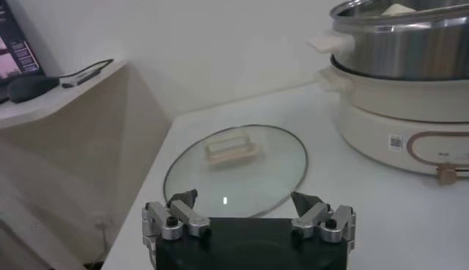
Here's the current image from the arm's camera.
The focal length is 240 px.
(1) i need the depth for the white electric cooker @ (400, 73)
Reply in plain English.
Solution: I'd say 28 centimetres.
